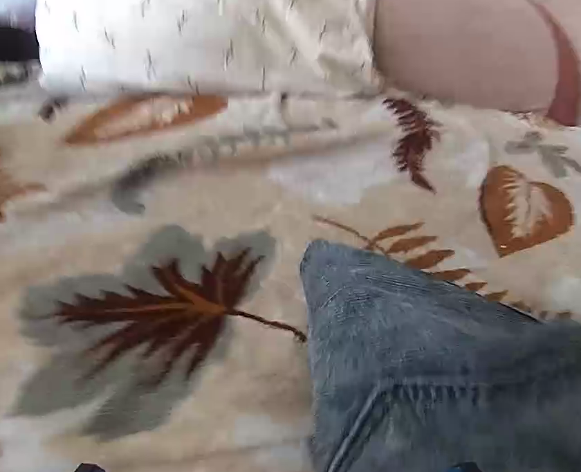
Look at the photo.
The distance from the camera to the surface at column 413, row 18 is 20.1 inches.
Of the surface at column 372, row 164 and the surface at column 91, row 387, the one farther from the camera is the surface at column 372, row 164.
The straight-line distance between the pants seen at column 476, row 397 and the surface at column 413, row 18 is 20.9 inches.
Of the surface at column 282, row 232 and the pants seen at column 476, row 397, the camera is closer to the pants seen at column 476, row 397.
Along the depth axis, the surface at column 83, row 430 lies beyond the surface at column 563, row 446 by 1.3 inches.
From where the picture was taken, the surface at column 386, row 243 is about 10.8 inches away.
